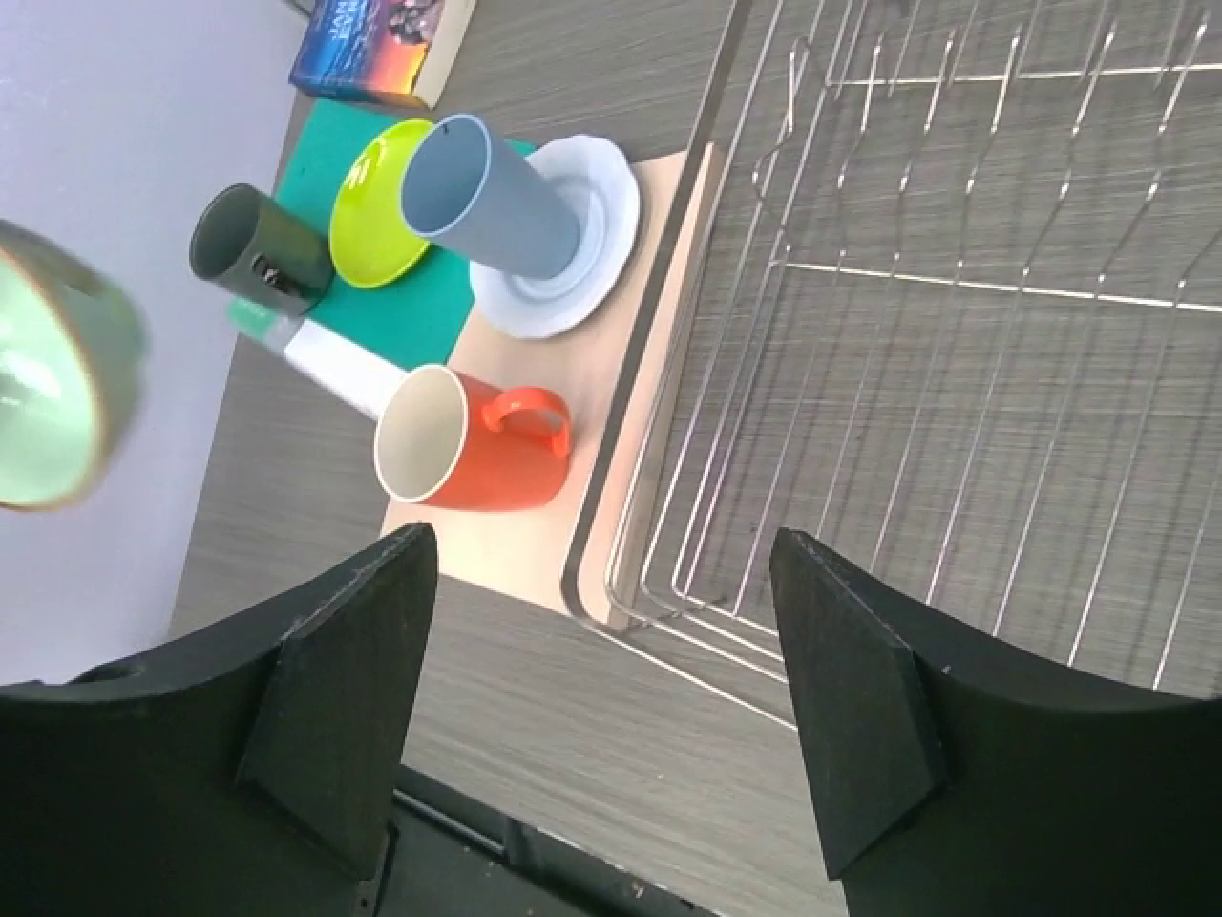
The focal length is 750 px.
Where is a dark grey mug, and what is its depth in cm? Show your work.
Pixel: (252, 249)
Edges: (201, 220), (329, 284)
Span in the image = √((329 − 201)² + (284 − 220)²) = 143 px
Actual span ≈ 11.9 cm
Depth = focal length × actual span / span in the image = 750 × 11.9 / 143 = 62.4 cm
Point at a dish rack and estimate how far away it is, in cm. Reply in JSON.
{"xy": [951, 363], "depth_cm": 38.0}
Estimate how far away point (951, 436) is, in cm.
37.4
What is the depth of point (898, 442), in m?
0.388
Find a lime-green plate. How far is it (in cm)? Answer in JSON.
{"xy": [375, 249], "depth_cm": 63.5}
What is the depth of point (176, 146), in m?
0.717
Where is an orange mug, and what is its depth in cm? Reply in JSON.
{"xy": [468, 434], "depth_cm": 40.5}
